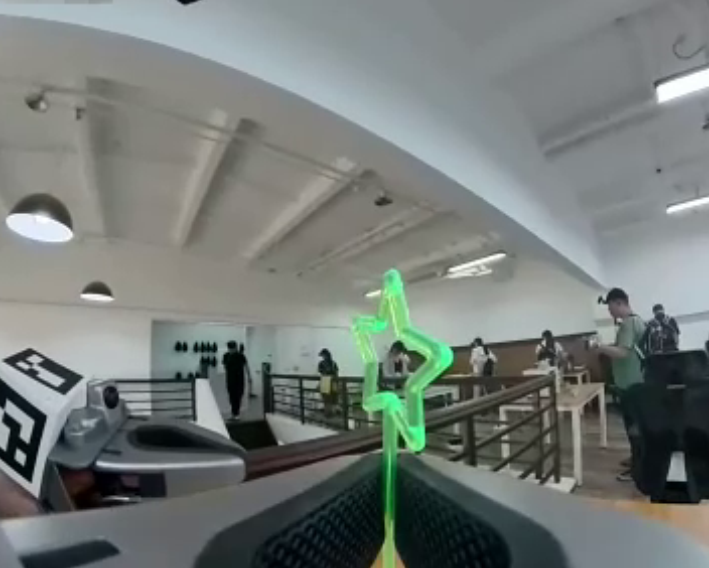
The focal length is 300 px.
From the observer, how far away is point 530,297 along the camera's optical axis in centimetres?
499.4

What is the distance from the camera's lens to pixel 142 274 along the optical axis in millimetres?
5534

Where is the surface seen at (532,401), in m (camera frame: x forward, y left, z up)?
(2.096, -1.435, -0.950)

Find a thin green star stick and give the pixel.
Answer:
[391,496]

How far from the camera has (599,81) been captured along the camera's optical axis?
1.973 m

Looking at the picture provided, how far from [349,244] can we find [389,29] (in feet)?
13.483

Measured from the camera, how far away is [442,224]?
15.479 feet

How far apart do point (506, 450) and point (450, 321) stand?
3754 mm

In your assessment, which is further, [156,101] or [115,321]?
[115,321]

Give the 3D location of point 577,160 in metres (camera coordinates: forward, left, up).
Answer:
(2.917, -2.553, 1.523)

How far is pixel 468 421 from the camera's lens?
124.2 centimetres

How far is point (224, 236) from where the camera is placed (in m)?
5.724

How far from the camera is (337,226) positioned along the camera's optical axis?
5087 millimetres

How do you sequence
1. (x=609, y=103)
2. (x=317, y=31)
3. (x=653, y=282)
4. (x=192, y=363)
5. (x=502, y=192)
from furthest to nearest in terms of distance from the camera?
(x=192, y=363)
(x=653, y=282)
(x=609, y=103)
(x=502, y=192)
(x=317, y=31)

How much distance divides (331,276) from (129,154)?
478.4 cm

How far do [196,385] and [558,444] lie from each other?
6.069 metres

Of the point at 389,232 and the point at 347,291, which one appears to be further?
the point at 347,291

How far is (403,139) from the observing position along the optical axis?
52.97 inches
